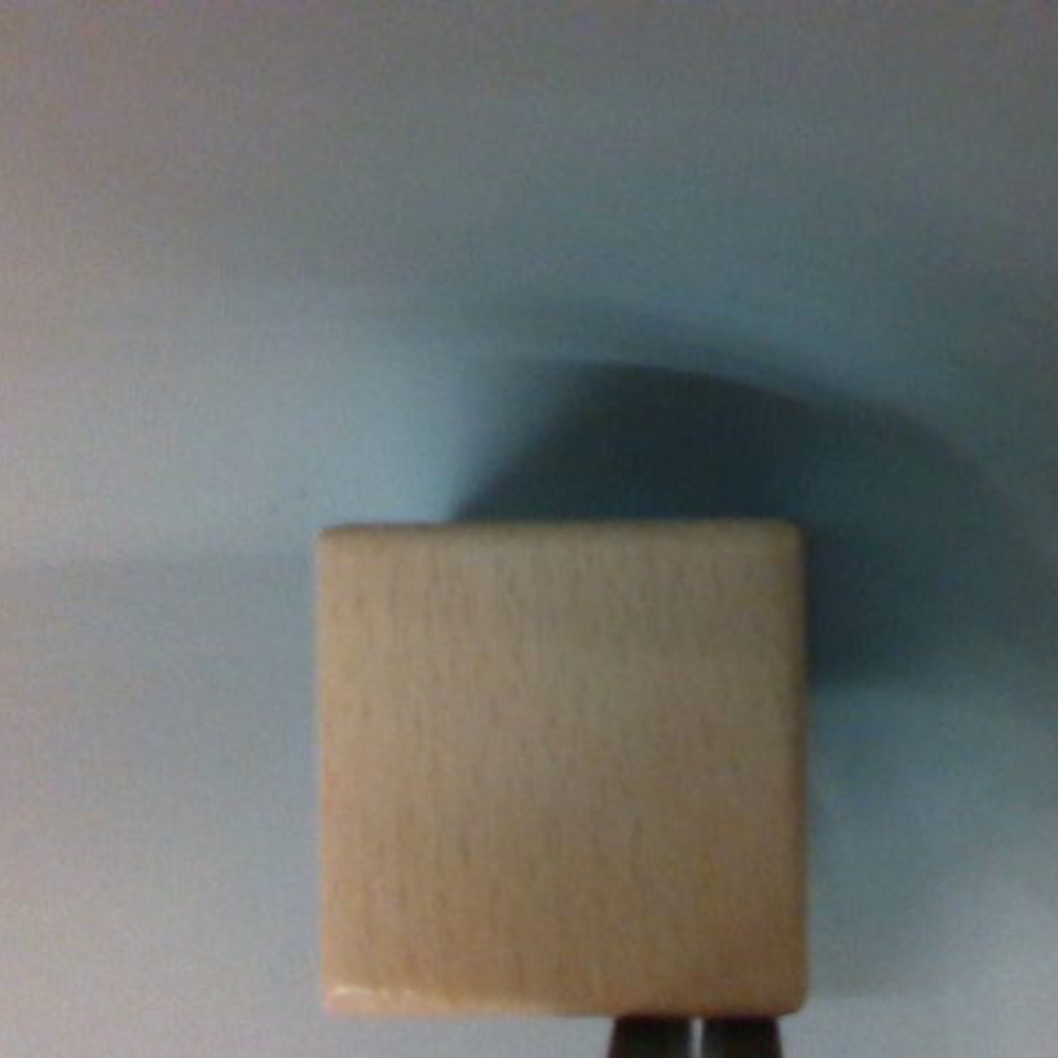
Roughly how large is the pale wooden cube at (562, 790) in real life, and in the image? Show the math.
Actual span ≈ 4.5 cm
Opposite edges: (562, 523), (562, 1012)
Span in the image = 1012 − 523 = 489 px
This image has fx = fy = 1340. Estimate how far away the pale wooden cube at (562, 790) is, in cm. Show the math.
Depth = focal length × actual span ÷ span in the image = 1340 × 4.5 ÷ 489 = 12.3 cm
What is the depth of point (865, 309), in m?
0.157
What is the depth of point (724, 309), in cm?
15.7
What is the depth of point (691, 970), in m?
0.123
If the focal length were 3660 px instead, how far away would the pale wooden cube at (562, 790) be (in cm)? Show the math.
Depth = focal length × actual span ÷ span in the image = 3660 × 4.5 ÷ 489 = 33.7 cm
